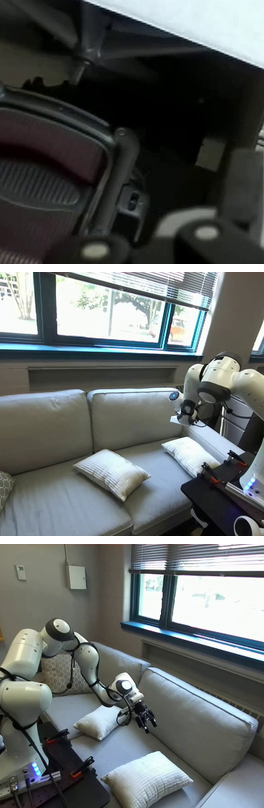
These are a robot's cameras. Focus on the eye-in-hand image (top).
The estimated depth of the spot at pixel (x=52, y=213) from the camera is 1.50 m.
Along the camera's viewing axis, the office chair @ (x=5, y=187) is 1.51 m out.
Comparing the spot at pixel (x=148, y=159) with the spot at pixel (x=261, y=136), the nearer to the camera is the spot at pixel (x=261, y=136).
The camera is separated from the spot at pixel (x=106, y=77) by 2.06 m.
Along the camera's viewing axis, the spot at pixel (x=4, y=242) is 1.47 m out.
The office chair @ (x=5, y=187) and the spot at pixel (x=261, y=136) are 0.57 m apart.
